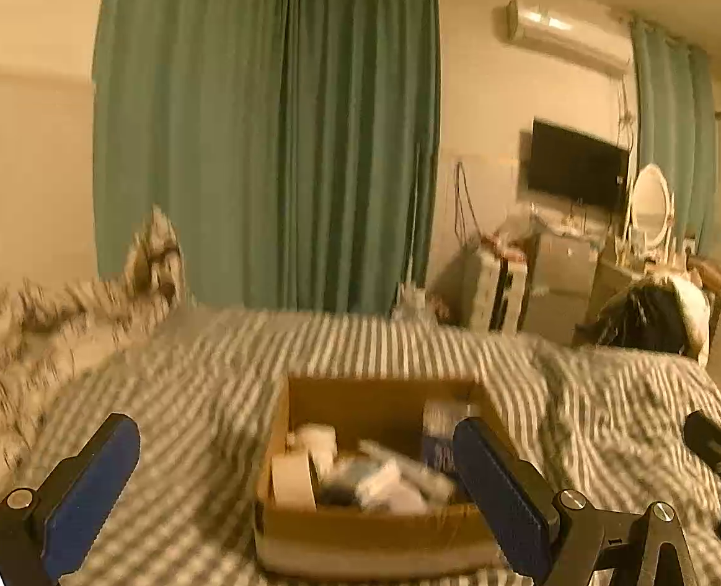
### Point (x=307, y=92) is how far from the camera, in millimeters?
about 2120 mm

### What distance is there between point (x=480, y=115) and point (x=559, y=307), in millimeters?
about 1190 mm

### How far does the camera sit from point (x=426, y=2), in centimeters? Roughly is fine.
about 188 cm

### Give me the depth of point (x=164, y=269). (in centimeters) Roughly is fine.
about 55 cm

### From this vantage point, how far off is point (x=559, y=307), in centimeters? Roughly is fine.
about 189 cm

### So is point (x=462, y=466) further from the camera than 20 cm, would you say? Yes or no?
no

